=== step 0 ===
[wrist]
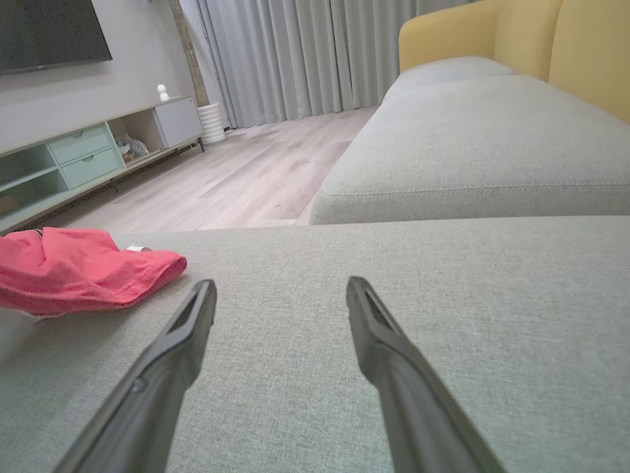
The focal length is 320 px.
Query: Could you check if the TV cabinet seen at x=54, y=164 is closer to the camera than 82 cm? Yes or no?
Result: no
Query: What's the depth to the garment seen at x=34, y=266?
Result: 22.6 cm
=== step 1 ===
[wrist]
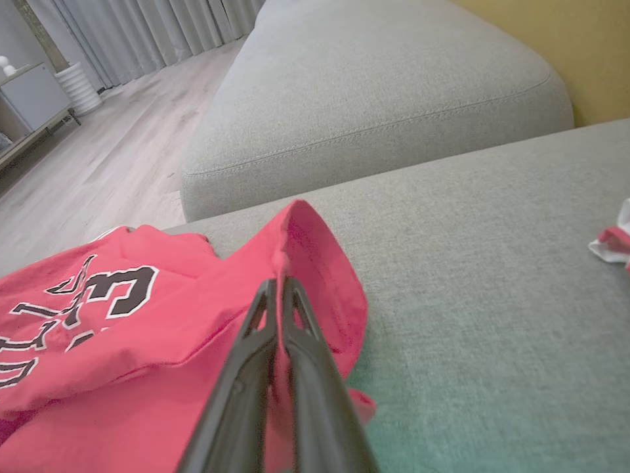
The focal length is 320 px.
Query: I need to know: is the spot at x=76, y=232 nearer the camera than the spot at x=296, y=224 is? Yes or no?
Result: no
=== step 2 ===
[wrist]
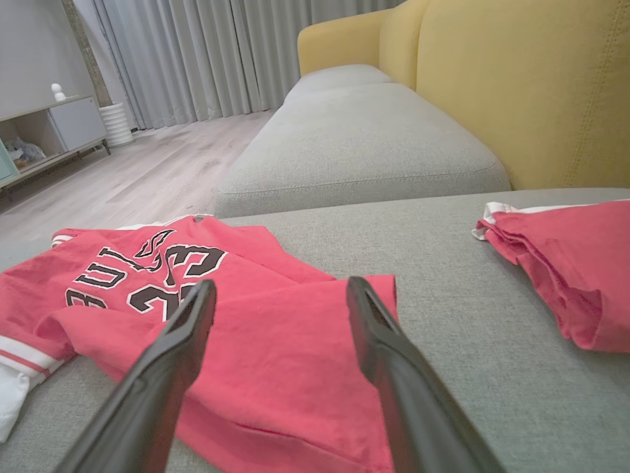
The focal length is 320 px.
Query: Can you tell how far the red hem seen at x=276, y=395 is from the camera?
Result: 16.6 cm
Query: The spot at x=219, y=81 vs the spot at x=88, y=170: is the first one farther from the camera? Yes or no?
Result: yes
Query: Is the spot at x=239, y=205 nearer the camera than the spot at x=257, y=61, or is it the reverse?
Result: the spot at x=239, y=205
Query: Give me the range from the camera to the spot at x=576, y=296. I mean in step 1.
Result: 15.9 cm
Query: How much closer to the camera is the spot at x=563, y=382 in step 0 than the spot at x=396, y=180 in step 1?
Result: 11.4 cm
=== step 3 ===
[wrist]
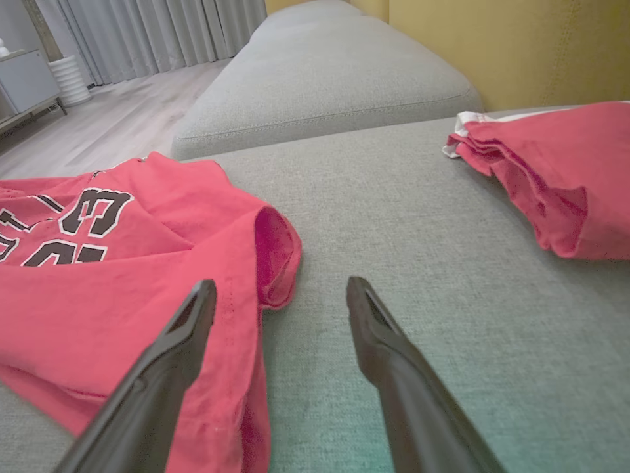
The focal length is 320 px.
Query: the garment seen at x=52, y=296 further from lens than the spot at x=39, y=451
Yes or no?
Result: yes
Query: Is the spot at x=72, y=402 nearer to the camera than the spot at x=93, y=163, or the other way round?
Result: the spot at x=72, y=402
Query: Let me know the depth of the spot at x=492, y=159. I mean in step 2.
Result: 62.1 cm
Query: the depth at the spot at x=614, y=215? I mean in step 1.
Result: 19.4 cm
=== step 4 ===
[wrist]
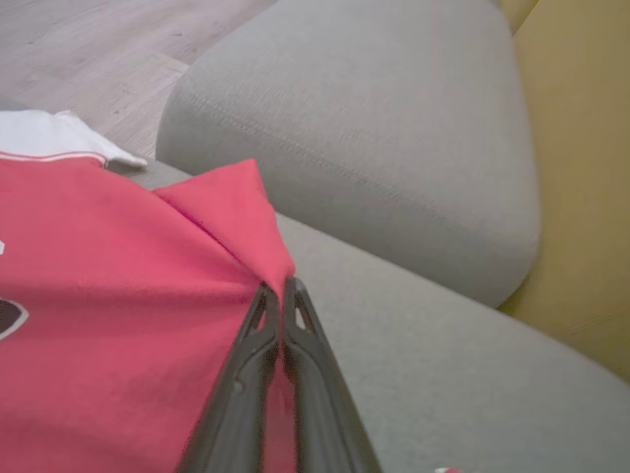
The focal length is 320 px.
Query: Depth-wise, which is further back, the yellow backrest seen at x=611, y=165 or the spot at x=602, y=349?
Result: the yellow backrest seen at x=611, y=165
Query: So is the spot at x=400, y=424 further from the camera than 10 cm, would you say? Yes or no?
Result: yes
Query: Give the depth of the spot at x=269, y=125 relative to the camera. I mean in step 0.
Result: 365.6 cm
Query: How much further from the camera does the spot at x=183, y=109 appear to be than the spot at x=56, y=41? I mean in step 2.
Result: 101.0 cm
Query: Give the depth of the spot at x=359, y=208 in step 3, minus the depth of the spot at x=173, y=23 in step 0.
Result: -280.1 cm
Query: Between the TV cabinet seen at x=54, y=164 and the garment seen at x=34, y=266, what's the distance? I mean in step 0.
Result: 202.4 cm
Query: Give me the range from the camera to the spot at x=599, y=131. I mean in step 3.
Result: 21.5 cm
